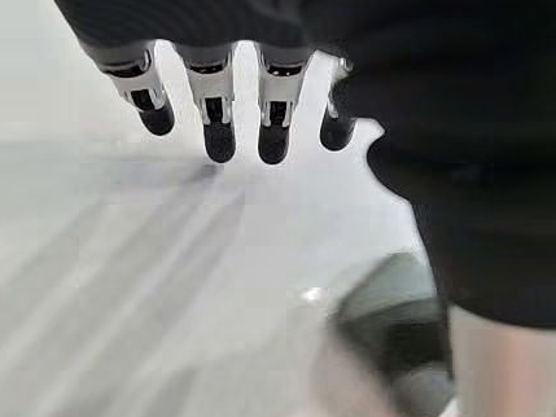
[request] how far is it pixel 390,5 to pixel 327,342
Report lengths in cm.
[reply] approx. 20.7cm
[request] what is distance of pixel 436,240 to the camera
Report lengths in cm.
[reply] approx. 8.3cm
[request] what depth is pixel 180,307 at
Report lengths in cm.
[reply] approx. 21.5cm
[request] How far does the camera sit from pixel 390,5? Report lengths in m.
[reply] approx. 0.054m
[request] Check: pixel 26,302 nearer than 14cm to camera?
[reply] nope
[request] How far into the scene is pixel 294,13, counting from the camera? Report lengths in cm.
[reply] approx. 6.7cm
